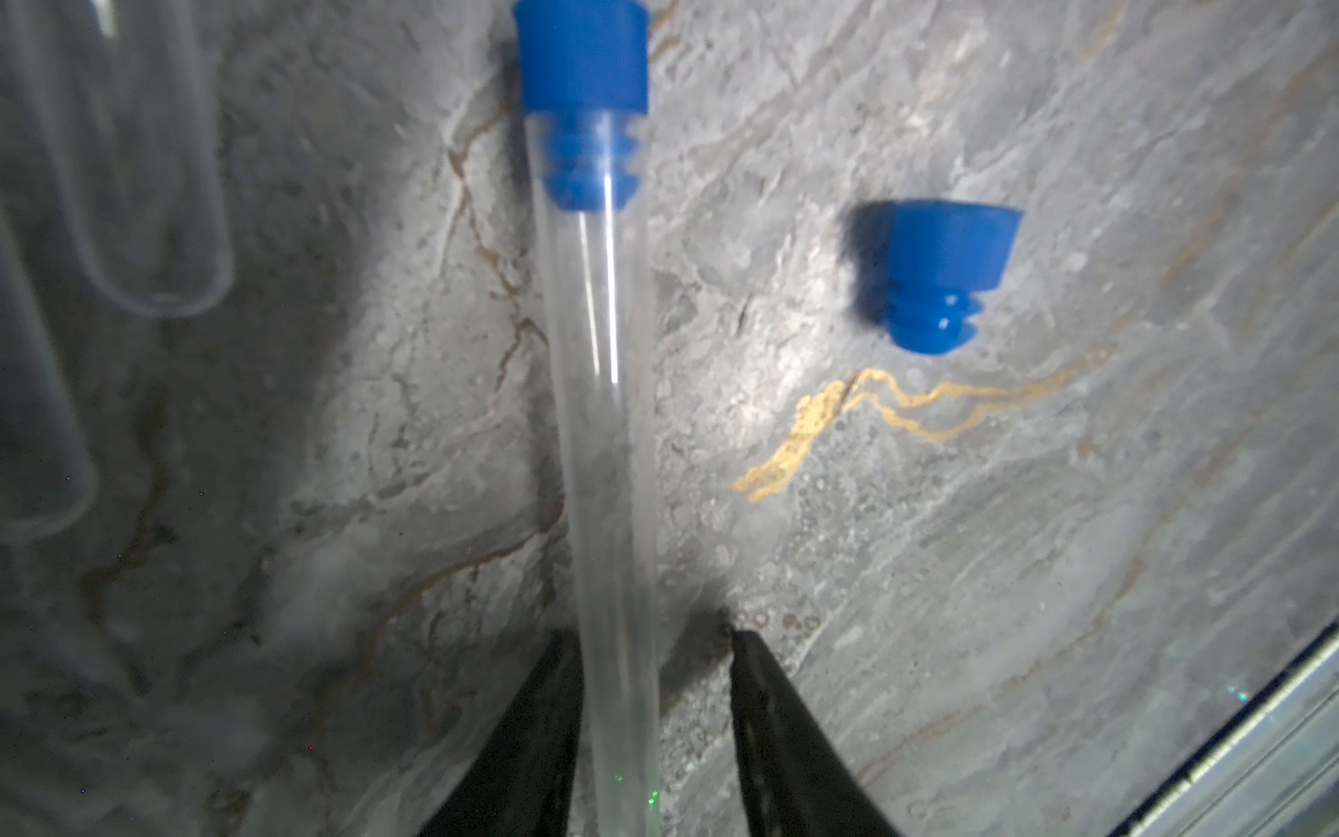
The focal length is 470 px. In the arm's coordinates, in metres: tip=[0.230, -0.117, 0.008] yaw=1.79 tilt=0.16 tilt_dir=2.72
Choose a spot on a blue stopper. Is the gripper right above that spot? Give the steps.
Blue stopper: at (964, 263)
Going straight down, the gripper lands at: (662, 660)
Gap right in the image ~ 0.042 m
Gap up in the image ~ 0.074 m
Image right, in the arm's axes = (cos(yaw), sin(yaw)) = (cos(1.79), sin(1.79)) = (-0.217, 0.976)
Image up, in the arm's axes = (-sin(yaw), cos(yaw)) = (-0.976, -0.217)
Move = gap right * image right + gap up * image up = 0.042 * (-0.217, 0.976) + 0.074 * (-0.976, -0.217) = (-0.081, 0.025) m
New position = tip + move = (0.230, -0.117) + (-0.081, 0.025) = (0.149, -0.092) m
Length of the move = sqrt((-0.081)**2 + 0.025**2) = 0.085 m
Lined up (within 0.02 m)? 0.085 >= 0.02, so no
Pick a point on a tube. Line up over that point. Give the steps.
Tube: at (109, 56)
Going straight down, the gripper lands at: (662, 660)
Gap right in the image ~ -0.066 m
Gap up in the image ~ 0.097 m
Image right, in the arm's axes = (cos(yaw), sin(yaw)) = (cos(1.79), sin(1.79)) = (-0.217, 0.976)
Image up, in the arm's axes = (-sin(yaw), cos(yaw)) = (-0.976, -0.217)
Move = gap right * image right + gap up * image up = -0.066 * (-0.217, 0.976) + 0.097 * (-0.976, -0.217) = (-0.080, -0.085) m
New position = tip + move = (0.230, -0.117) + (-0.080, -0.085) = (0.150, -0.202) m
Length of the move = sqrt((-0.080)**2 + (-0.085)**2) = 0.117 m
Lined up already (within 0.02 m)? 0.117 >= 0.02, so no
